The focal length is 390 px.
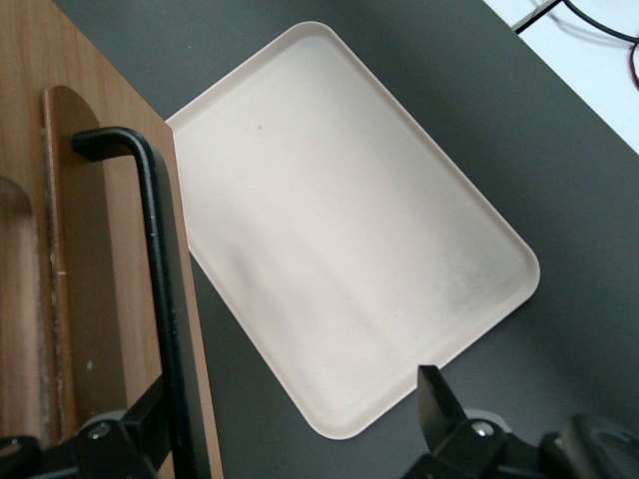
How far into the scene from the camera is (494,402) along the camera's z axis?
34.9 cm

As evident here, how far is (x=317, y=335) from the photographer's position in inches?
14.82

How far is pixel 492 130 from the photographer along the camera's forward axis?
1.282ft

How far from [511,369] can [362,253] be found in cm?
17.4

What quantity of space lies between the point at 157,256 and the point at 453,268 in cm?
30.8

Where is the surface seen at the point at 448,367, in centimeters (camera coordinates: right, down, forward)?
(11.7, 12.0, 35.8)

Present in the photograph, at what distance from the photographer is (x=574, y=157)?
0.379m

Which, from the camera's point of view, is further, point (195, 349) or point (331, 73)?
point (331, 73)

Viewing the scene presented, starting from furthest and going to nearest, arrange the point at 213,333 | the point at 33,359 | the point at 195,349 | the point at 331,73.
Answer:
the point at 331,73
the point at 213,333
the point at 195,349
the point at 33,359

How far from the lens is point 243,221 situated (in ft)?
1.318

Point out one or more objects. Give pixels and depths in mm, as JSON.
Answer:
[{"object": "tray", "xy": [349, 231], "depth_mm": 389}, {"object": "handle bar", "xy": [160, 259], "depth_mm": 124}]

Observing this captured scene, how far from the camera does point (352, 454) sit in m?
0.356

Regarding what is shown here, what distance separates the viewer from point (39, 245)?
0.126 meters

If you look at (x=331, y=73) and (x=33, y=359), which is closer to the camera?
(x=33, y=359)

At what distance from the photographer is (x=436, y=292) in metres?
0.371

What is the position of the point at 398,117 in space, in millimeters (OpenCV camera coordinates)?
(78, -129, 403)

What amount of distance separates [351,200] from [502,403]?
0.238m

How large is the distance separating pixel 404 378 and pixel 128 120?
0.310 meters
